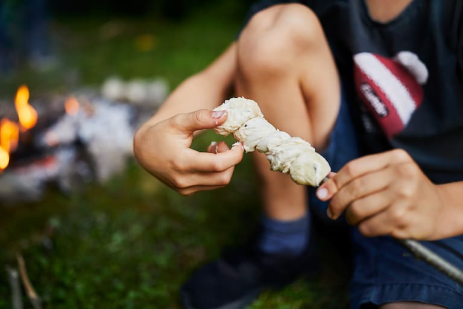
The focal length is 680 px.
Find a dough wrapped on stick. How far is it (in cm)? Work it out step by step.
Pixel: (273, 143)
Opposite edges: (220, 105), (324, 178)
Apparent size = √((324 − 220)² + (178 − 105)²) = 127 px
Real size ≈ 12.5 cm
Depth = focal length × real size ÷ apparent size = 680 × 12.5 ÷ 127 = 66.9 cm
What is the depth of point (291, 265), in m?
0.918
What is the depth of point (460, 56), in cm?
74.7
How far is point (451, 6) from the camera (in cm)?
75.1
